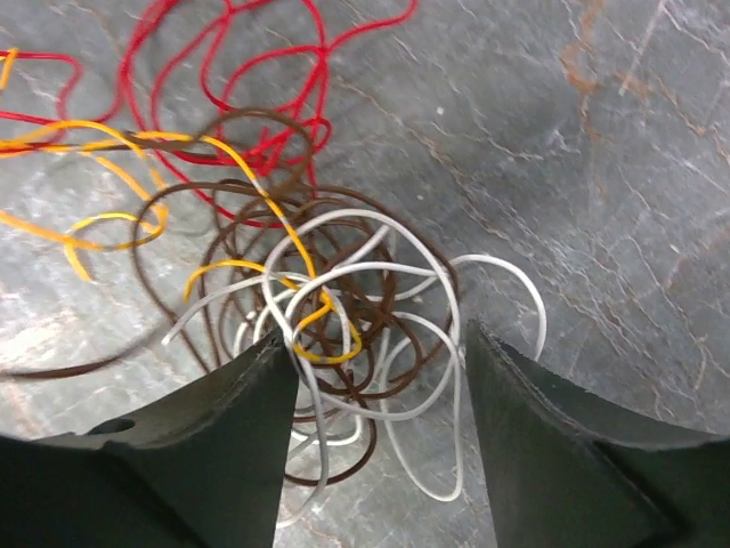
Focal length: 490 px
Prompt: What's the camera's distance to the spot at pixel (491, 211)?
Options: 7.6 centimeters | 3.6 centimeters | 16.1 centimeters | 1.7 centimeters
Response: 16.1 centimeters

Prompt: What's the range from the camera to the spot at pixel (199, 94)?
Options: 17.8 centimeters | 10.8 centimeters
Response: 17.8 centimeters

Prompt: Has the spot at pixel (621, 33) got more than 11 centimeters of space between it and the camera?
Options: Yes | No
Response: Yes

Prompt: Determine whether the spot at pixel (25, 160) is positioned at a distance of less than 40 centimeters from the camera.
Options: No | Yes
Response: Yes

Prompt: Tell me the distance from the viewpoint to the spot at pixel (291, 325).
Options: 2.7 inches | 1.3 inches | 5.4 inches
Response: 5.4 inches

